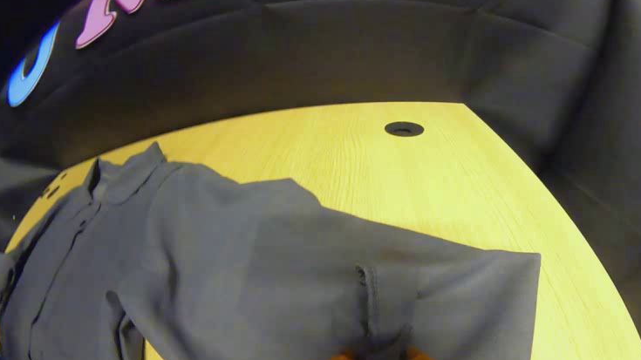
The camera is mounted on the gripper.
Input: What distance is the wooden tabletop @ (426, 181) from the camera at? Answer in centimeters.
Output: 24.3 cm.
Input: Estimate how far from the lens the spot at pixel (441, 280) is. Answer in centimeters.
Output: 14.3 cm.
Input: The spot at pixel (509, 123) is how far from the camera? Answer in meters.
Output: 0.420 m.
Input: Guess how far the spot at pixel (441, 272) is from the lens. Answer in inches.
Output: 5.8 in.
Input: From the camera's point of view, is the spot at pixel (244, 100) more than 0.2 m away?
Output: Yes.
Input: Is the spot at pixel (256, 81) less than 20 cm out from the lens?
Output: No.
